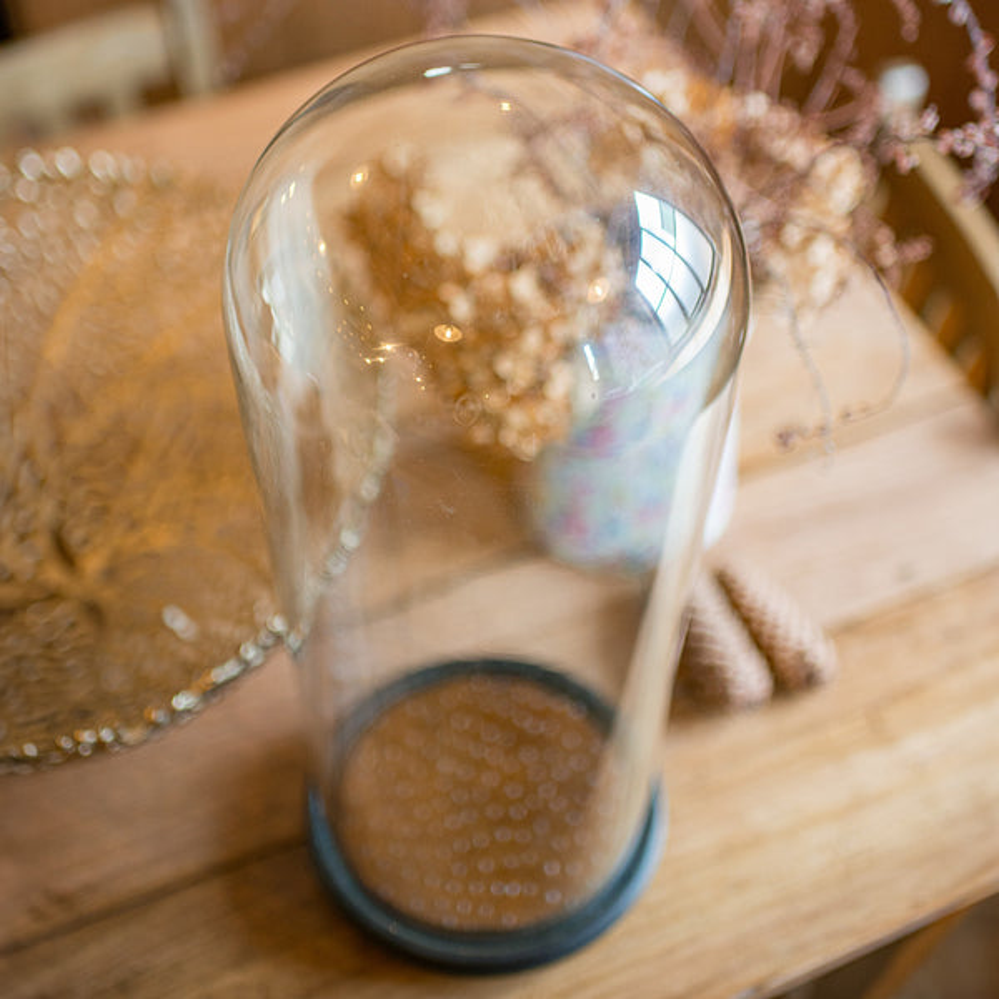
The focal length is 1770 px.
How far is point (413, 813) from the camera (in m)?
0.644
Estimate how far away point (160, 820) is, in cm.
65.2
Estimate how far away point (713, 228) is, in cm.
49.6
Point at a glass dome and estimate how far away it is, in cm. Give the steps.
Pixel: (485, 470)
Opposite edges: (485, 37), (485, 963)
Span in the image = 963 - 37 = 926 px
Actual span: about 31.5 cm
Depth = focal length * actual span / span in the image = 1770 * 31.5 / 926 = 60.2 cm
